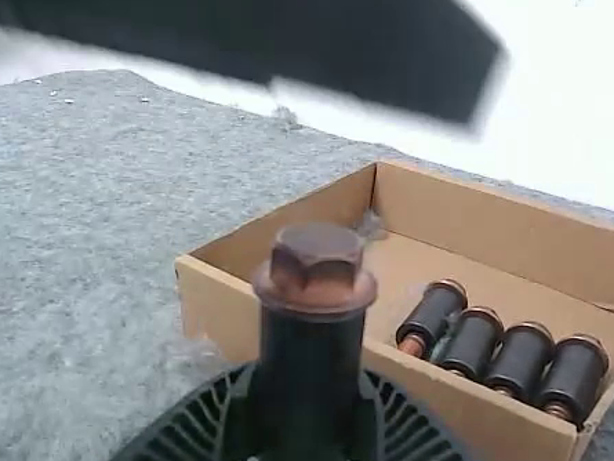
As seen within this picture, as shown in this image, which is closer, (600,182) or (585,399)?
(585,399)

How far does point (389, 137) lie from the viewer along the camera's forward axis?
0.499 m

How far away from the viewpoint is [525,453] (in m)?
0.168

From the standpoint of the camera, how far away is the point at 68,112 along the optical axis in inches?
21.94

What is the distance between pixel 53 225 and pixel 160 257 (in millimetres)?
74

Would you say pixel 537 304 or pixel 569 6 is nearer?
pixel 537 304

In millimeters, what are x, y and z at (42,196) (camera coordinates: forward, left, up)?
(390, 160, 20)

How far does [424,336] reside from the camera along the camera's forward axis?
0.241m

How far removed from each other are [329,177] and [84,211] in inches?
6.31

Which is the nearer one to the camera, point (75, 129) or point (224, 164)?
point (224, 164)

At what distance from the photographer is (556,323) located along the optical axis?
0.275m

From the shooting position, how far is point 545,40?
40.5 centimetres

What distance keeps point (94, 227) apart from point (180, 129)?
0.632 ft

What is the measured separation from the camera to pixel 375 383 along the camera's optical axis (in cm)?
11.4

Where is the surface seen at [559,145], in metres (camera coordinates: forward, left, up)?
(0.418, -0.172, 0.058)

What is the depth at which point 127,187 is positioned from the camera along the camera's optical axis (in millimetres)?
409

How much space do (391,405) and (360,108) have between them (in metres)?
0.426
